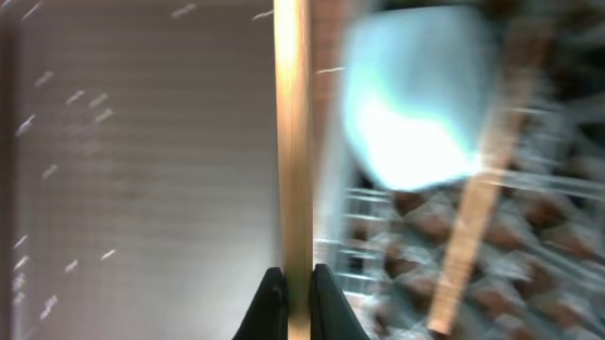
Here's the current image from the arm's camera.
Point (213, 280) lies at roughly 12.9 in from the camera.
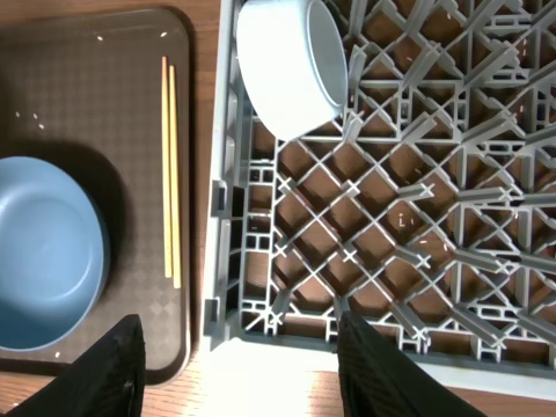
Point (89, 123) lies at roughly 16.1 in from the camera.
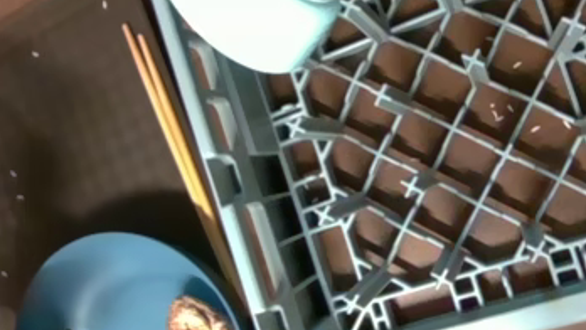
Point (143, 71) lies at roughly 17.9 in from the camera.
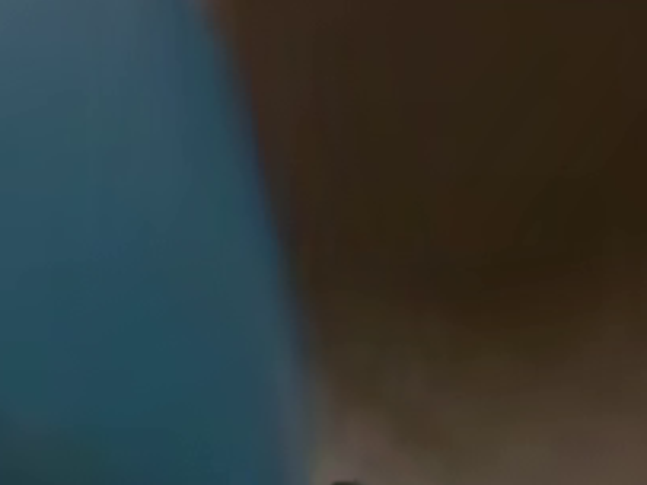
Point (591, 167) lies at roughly 11.5 in from the camera.
